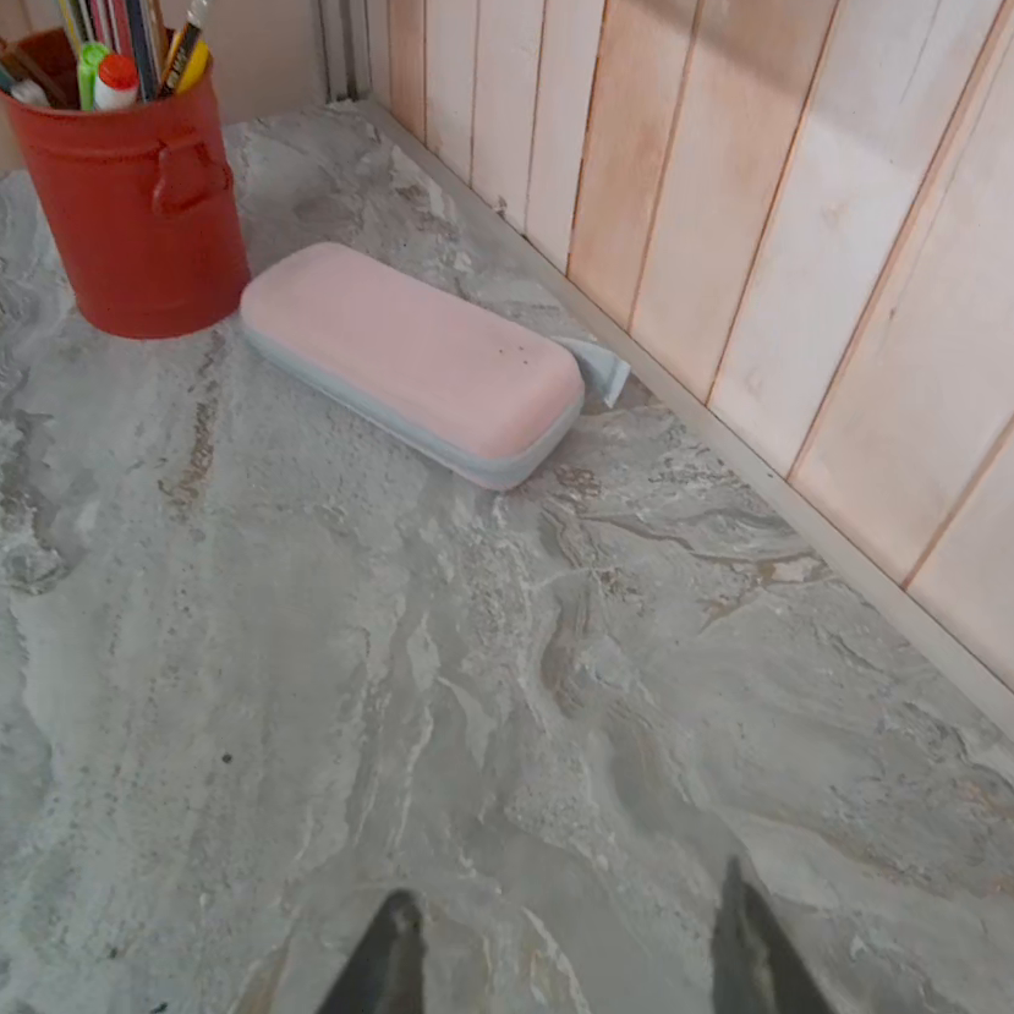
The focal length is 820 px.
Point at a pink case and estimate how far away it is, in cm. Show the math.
Location: (448, 373)
Edges: (372, 420), (446, 294)
Apparent size = sqrt((446 - 372)^2 + (420 - 294)^2) = 146 px
Actual size: about 7.0 cm
Distance from the camera = focal length * actual size / apparent size = 820 * 7.0 / 146 = 39.3 cm
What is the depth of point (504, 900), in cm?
27.1
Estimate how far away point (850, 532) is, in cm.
41.6
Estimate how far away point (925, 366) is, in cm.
35.5
